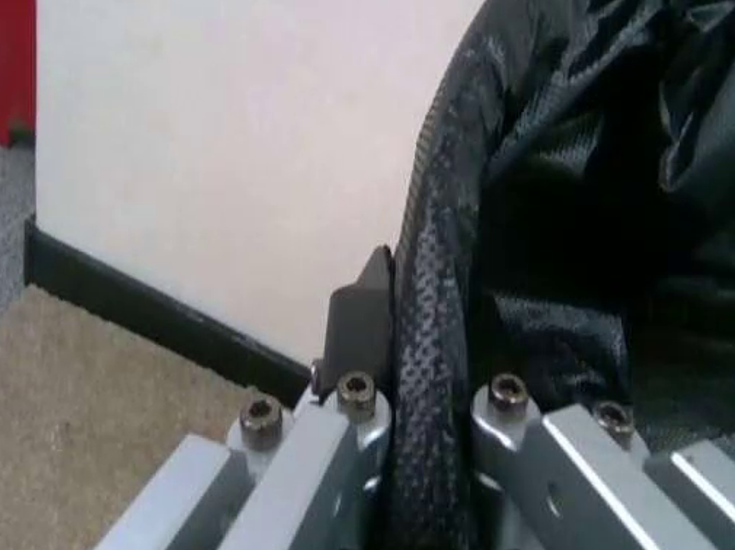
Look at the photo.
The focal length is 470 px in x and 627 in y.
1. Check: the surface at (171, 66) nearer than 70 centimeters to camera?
Yes
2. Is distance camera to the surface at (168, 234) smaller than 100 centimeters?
Yes
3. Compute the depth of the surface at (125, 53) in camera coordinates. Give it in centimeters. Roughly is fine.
42 centimeters
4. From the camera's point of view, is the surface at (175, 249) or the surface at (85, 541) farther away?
The surface at (175, 249)
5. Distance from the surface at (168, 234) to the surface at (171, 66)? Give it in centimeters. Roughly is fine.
14 centimeters
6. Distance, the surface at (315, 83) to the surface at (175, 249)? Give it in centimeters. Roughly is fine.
21 centimeters
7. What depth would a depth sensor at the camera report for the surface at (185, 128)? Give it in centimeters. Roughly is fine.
44 centimeters
